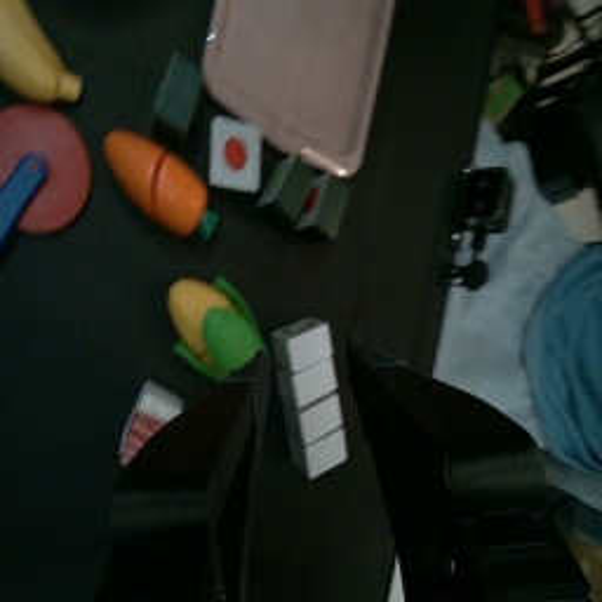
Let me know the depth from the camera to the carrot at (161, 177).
About 23.2 centimetres.
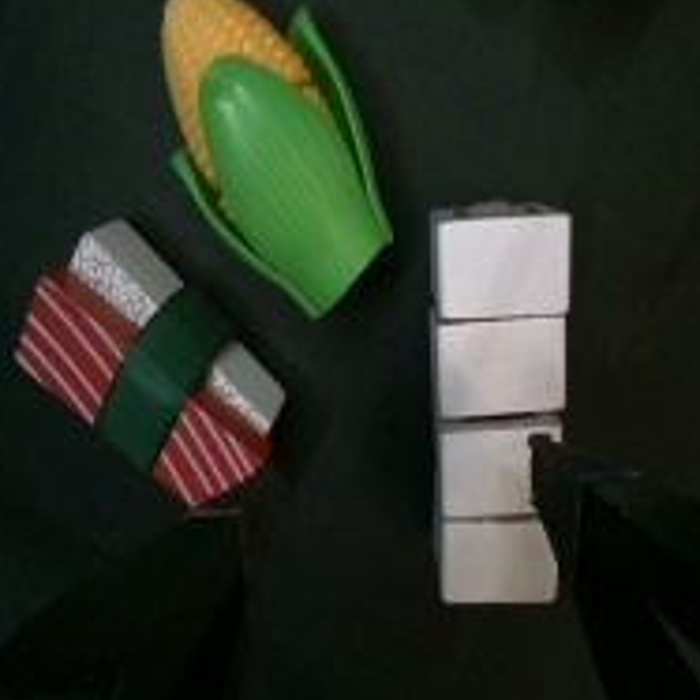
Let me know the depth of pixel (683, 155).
About 18.6 centimetres.
